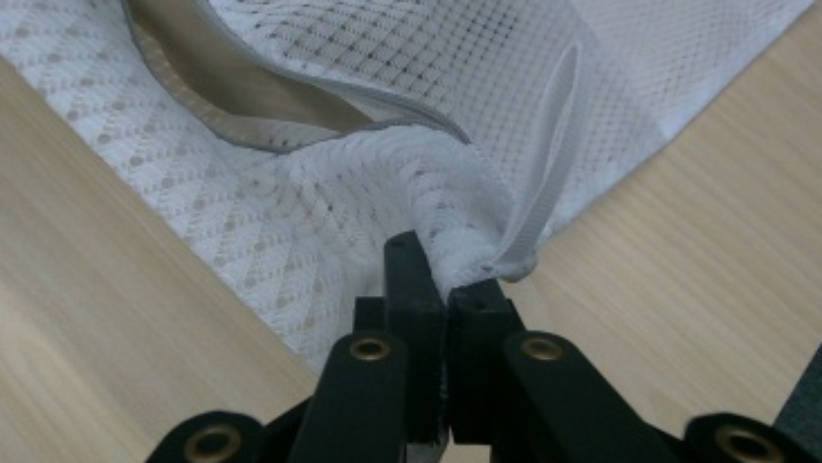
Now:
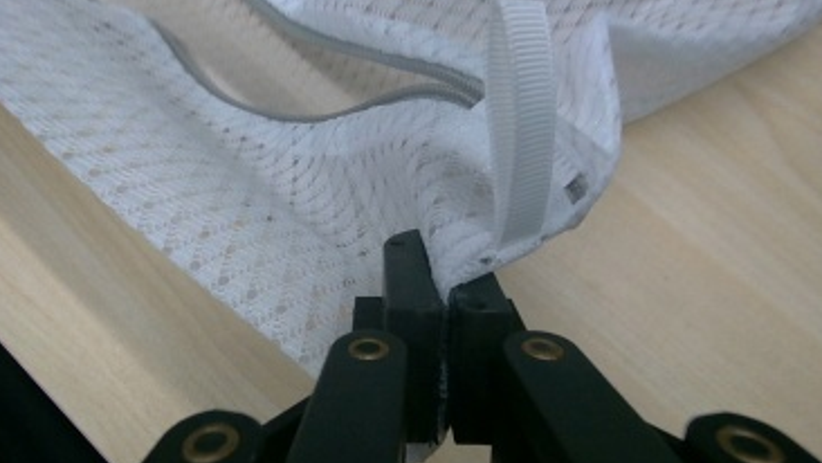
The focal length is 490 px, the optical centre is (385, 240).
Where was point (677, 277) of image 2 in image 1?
hidden
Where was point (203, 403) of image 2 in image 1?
out of view
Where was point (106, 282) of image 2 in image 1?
[3, 431]
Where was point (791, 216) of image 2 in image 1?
hidden
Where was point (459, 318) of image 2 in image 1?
on the gripper
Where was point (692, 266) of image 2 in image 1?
hidden
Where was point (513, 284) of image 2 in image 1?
hidden
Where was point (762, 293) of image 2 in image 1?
hidden
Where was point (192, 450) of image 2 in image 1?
on the gripper
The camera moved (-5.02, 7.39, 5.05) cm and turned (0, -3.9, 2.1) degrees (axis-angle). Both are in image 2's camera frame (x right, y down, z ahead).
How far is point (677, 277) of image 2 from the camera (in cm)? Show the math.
Match in image 1: hidden, so can't triangulate
Depth ≈ 17.7 cm
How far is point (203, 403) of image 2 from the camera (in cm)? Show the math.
Match in image 1: out of view, so can't triangulate
Depth ≈ 16.1 cm
